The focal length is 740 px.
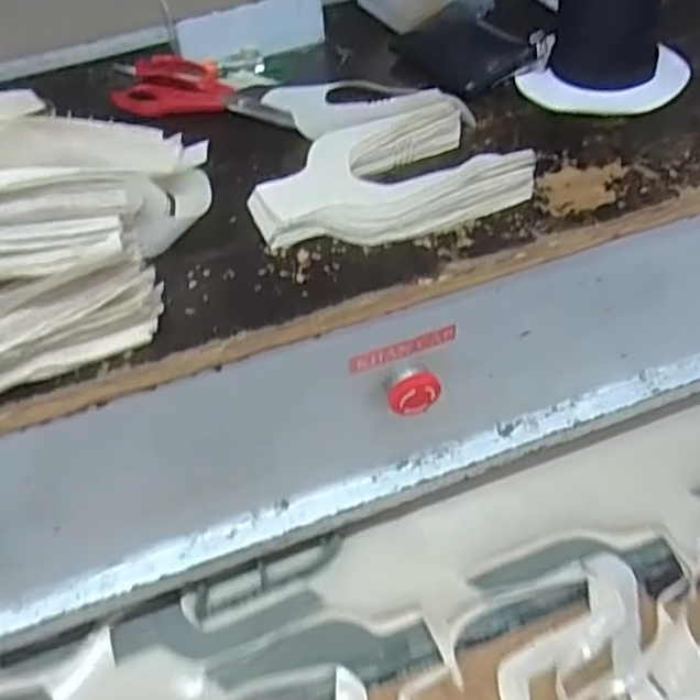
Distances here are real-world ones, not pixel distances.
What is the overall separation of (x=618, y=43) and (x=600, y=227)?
190 mm

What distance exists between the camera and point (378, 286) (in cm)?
46.8

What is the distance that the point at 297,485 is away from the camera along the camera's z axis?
911 mm

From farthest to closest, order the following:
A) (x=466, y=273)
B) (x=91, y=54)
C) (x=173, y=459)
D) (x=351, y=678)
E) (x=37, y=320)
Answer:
(x=173, y=459), (x=91, y=54), (x=351, y=678), (x=466, y=273), (x=37, y=320)

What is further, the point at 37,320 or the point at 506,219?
the point at 506,219

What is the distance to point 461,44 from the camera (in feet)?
2.13

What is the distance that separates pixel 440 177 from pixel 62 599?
43.1cm

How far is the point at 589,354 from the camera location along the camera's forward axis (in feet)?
2.09

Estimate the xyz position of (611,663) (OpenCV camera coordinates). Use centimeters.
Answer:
(20.8, 25.0, 59.0)

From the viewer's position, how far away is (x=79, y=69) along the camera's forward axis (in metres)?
0.70

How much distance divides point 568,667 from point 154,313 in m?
0.42

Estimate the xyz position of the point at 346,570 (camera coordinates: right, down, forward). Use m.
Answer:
(-0.003, 0.192, 0.644)

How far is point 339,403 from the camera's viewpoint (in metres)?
0.88

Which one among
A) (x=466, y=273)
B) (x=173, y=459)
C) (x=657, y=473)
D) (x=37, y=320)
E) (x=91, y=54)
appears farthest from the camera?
(x=173, y=459)

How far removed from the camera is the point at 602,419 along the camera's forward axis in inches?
26.04

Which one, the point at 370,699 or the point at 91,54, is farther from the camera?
the point at 91,54

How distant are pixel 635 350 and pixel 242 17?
454mm

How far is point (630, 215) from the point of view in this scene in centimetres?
50.2

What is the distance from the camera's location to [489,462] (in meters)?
0.65

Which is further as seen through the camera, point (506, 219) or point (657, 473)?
point (657, 473)

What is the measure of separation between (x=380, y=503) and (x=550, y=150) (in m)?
0.31

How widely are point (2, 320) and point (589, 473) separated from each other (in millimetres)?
499

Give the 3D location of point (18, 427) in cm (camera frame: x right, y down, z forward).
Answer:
(-19.4, 4.5, 43.2)
